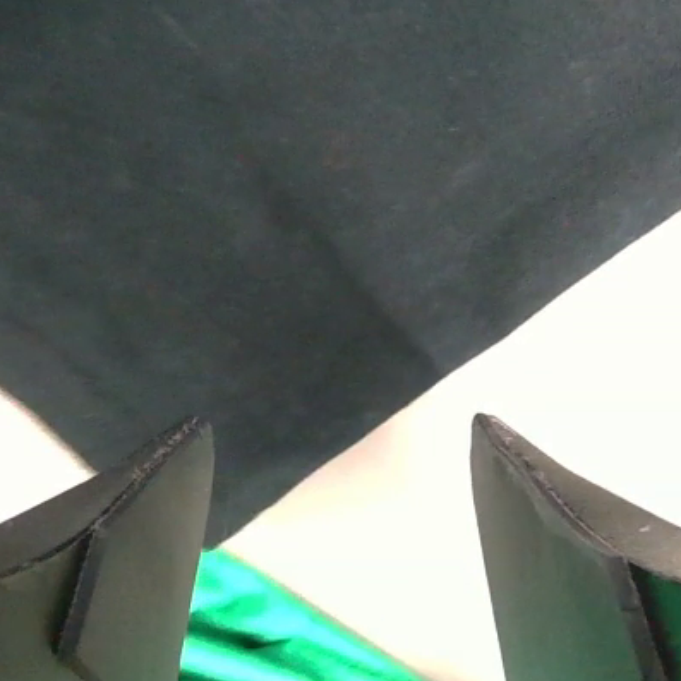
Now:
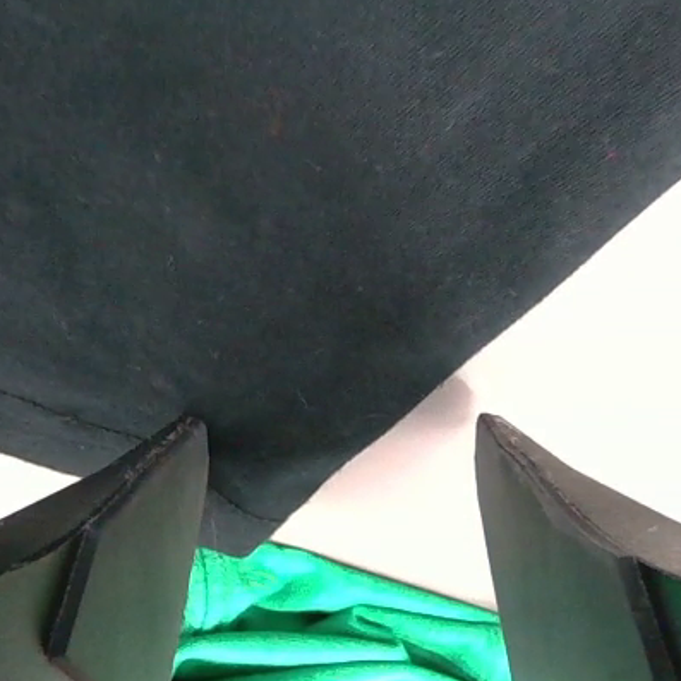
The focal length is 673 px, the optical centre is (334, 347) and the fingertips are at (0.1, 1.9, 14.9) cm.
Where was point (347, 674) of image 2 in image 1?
out of view
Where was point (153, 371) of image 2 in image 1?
[175, 350]
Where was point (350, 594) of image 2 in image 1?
[291, 623]
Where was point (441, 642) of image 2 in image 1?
out of view
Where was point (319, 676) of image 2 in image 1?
out of view
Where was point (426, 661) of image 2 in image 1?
out of view
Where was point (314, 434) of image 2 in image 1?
[296, 435]
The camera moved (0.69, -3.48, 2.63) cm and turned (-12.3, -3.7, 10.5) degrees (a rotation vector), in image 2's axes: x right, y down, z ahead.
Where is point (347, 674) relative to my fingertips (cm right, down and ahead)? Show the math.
Same point in image 1: out of view, so can't triangulate
Depth ≈ 20.3 cm
Right of the camera = (x - centre x) × depth / focal length = (347 - 334) × 20.3 / 673 = 0.4 cm
Down from the camera = (y - centre y) × depth / focal length = (674 - 347) × 20.3 / 673 = 9.9 cm
From the fingertips = (right, down, depth) - fingertips = (0.4, 9.9, 20.3) - (0.1, 1.9, 14.9) = (0.3, 8.0, 5.4) cm
Between the fingers? no
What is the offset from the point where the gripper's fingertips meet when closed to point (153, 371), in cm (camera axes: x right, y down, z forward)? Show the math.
Same point in image 1: (175, 350)
Lens distortion: small
With the camera's turn undone = (175, 350) rotated by (12.3, 3.7, -10.5) degrees = (208, 231)
Disparity in y = 231 - 371 = -140 px
Pixels from centre = 231 - 347 = -116 px
Depth = (focal length × move down - pixels from centre × move ahead) / disparity = (673 × (-3.48) - (-116) × 2.63) / (-140) = (-2342.04 - (-305.08)) / (-140) = -2036.96 / (-140) = 14.5 cm
Right of the camera = (x - centre x) × depth / focal length = (153 - 334) × 14.5 / 673 = -3.9 cm
Down from the camera = (y - centre y) × depth / focal length = (371 - 347) × 14.5 / 673 = 0.5 cm
From the fingertips = (right, down, depth) - fingertips = (-3.9, 0.5, 14.5) - (0.1, 1.9, 14.9) = (-4.0, -1.4, -0.4) cm
Between the fingers? maybe
